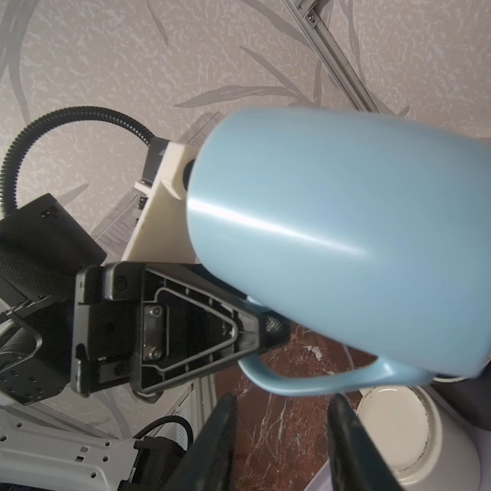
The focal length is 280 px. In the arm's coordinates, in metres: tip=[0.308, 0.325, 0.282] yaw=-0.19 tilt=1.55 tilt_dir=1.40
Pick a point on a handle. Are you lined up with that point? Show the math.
Handle: at (320, 381)
Where the gripper would land if lowered straight down: below the picture
Offset right in the picture ~ 0.006 m
Offset up in the picture ~ 0.018 m
Picture right, in the arm's axes = (cos(yaw), sin(yaw)) = (cos(-0.19), sin(-0.19)) = (0.982, -0.189)
Picture up, in the arm's axes = (-sin(yaw), cos(yaw)) = (0.189, 0.982)
Move = offset right * picture right + offset up * picture up = 0.006 * (0.982, -0.189) + 0.018 * (0.189, 0.982) = (0.009, 0.017) m
Goal = tip + move = (0.308, 0.325) + (0.009, 0.017) = (0.317, 0.342) m
Length of the move = sqrt(0.009**2 + 0.017**2) = 0.019 m
Lined up (within 0.02 m)? 0.019 < 0.02, so yes
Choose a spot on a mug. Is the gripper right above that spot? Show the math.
Mug: at (363, 238)
Where the gripper would land if lowered straight down: below the picture
Offset right in the picture ~ 0.055 m
Offset up in the picture ~ 0.005 m
Picture right, in the arm's axes = (cos(yaw), sin(yaw)) = (cos(-0.19), sin(-0.19)) = (0.982, -0.189)
Picture up, in the arm's axes = (-sin(yaw), cos(yaw)) = (0.189, 0.982)
Move = offset right * picture right + offset up * picture up = 0.055 * (0.982, -0.189) + 0.005 * (0.189, 0.982) = (0.055, -0.005) m
Goal = tip + move = (0.308, 0.325) + (0.055, -0.005) = (0.363, 0.320) m
Length of the move = sqrt(0.055**2 + (-0.005)**2) = 0.055 m
Lined up (within 0.02 m)? 0.055 >= 0.02, so no
